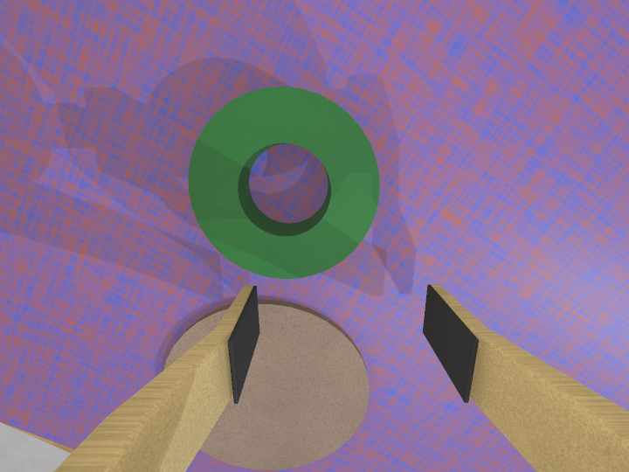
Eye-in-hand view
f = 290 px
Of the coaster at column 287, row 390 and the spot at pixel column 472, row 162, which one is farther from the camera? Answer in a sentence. The coaster at column 287, row 390 is further.
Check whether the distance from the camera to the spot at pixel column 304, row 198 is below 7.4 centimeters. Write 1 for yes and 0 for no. 0
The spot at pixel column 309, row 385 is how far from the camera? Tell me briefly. Close to 14.3 centimeters.
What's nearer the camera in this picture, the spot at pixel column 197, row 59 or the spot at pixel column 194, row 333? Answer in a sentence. It looks like the spot at pixel column 197, row 59 is nearer.
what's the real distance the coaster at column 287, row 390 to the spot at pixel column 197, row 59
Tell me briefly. Somewhere around 14.7 centimeters.
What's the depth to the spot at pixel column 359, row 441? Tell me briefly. About 16.0 centimeters from the camera.
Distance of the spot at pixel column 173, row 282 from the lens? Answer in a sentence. That's 13.1 centimeters.
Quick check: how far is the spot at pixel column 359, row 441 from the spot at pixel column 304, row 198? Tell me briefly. Approximately 13.6 centimeters.
